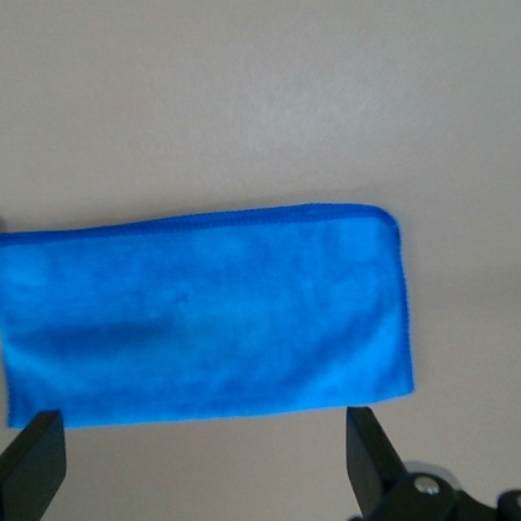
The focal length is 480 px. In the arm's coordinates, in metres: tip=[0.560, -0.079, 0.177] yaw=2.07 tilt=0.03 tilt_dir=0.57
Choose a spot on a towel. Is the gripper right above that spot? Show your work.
Towel: at (203, 317)
Going straight down, the gripper lands at: (218, 291)
Gap right in the picture ≈ -0.011 m
Gap up in the picture ≈ -0.019 m
Picture right, in the arm's axes = (cos(yaw), sin(yaw)) = (cos(2.07), sin(2.07)) = (-0.479, 0.878)
Picture up, in the arm's axes = (-sin(yaw), cos(yaw)) = (-0.878, -0.479)
Move = gap right × picture right + gap up × picture up = -0.011 × (-0.479, 0.878) + (-0.019) × (-0.878, -0.479) = (0.022, -0.001) m
Target = tip + move = (0.560, -0.079) + (0.022, -0.001) = (0.582, -0.080) m
Distance to move = √(0.022² + (-0.001)²) = 0.022 m
Lined up (within 0.02 m)? 0.022 ≥ 0.02, so no
